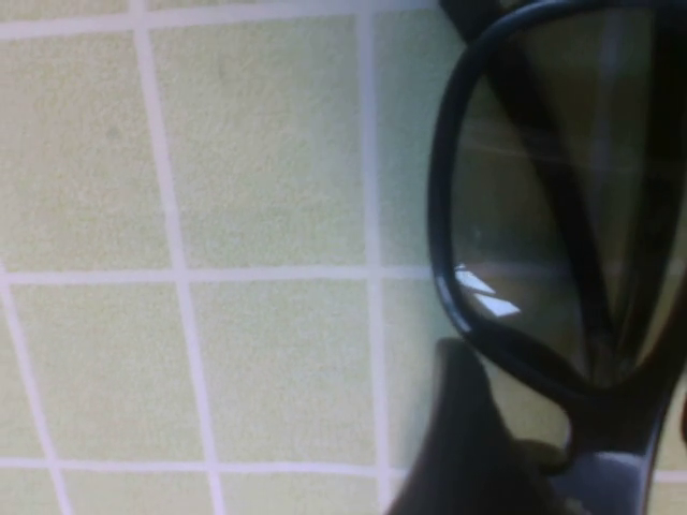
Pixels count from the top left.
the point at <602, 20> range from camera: 11.6 centimetres
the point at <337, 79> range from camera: 12.5 centimetres
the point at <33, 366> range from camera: 15.4 centimetres
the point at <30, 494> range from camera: 16.8 centimetres
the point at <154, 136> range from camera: 13.2 centimetres
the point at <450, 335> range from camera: 14.2 centimetres
